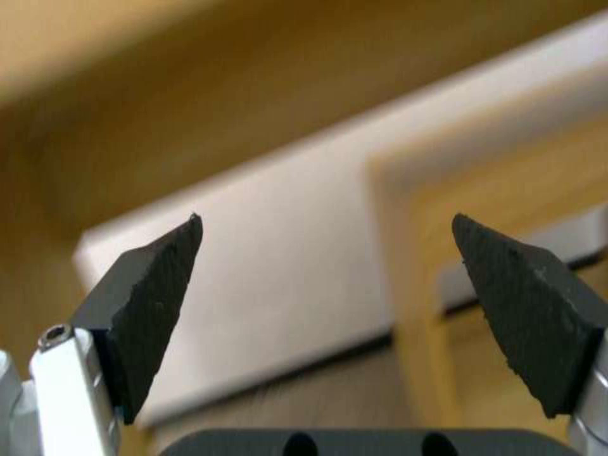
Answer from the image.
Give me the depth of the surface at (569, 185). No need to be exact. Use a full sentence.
The range from the camera to the surface at (569, 185) is 17 inches.
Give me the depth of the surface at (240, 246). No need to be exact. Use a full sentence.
The range from the camera to the surface at (240, 246) is 38 inches.
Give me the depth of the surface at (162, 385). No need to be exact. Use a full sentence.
The range from the camera to the surface at (162, 385) is 43 inches.
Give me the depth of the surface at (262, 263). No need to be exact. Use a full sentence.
The range from the camera to the surface at (262, 263) is 39 inches.
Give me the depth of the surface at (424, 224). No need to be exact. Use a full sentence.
The range from the camera to the surface at (424, 224) is 17 inches.
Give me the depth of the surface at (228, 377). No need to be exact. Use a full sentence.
The range from the camera to the surface at (228, 377) is 42 inches.
